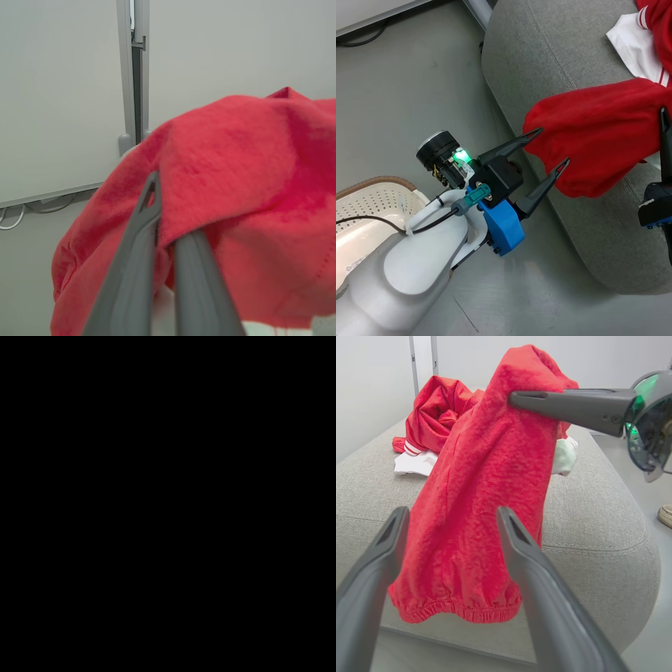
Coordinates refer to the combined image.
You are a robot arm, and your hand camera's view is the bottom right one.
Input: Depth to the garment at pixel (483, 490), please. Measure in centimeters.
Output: 18.1
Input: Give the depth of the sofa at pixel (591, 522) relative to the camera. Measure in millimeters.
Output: 297
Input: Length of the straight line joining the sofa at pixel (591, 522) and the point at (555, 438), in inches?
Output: 6.0
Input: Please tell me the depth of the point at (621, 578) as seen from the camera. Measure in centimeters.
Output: 28.0
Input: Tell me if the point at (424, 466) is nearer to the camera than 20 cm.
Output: nope
